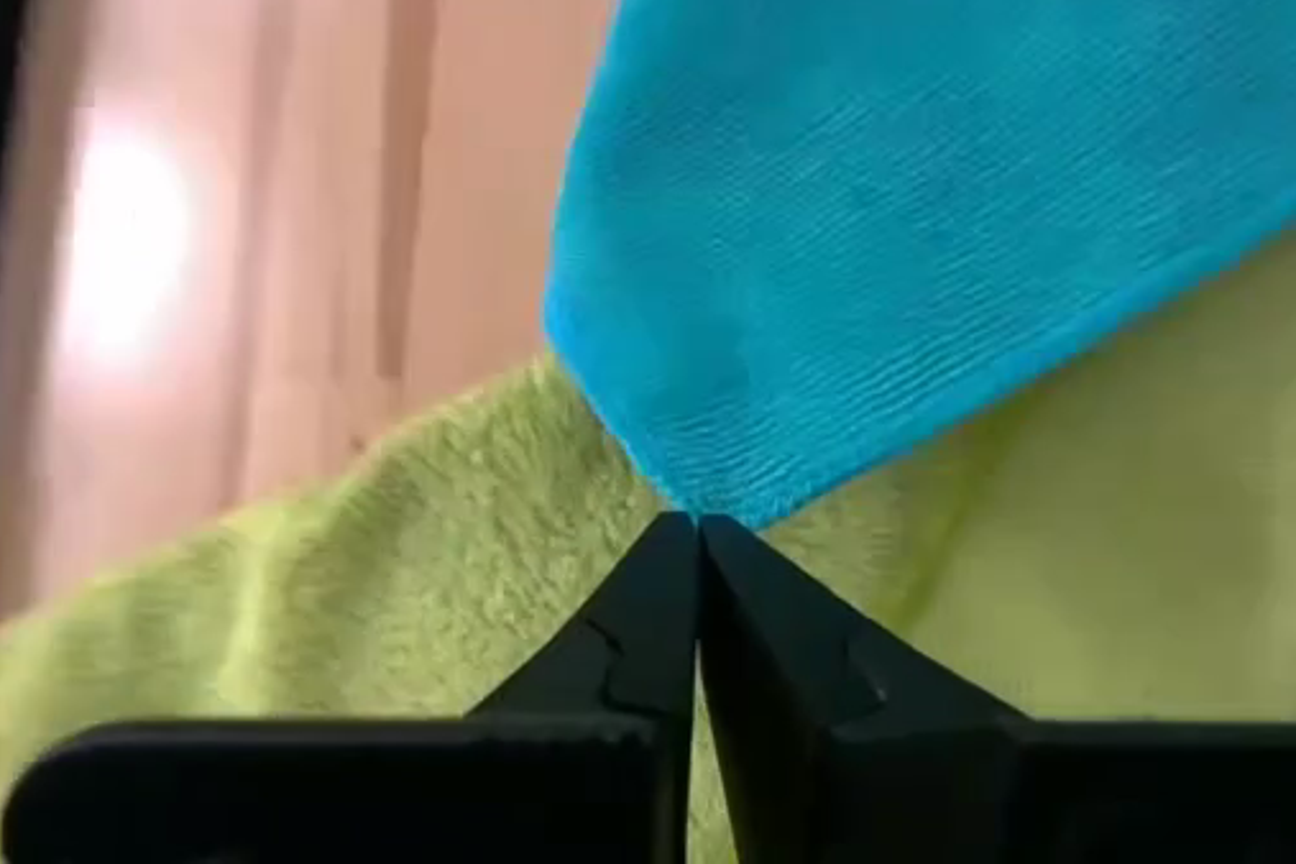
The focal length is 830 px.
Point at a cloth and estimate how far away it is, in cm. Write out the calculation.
Position in the image: (936, 146)
Endpoints: (555, 233), (1274, 233)
Apparent size = 1274 - 555 = 719 px
Actual size ~ 12.1 cm
Depth = focal length * actual size / apparent size = 830 * 12.1 / 719 = 14.0 cm
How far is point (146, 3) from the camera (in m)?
0.223
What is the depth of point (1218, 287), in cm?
13.9
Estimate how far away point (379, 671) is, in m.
0.170
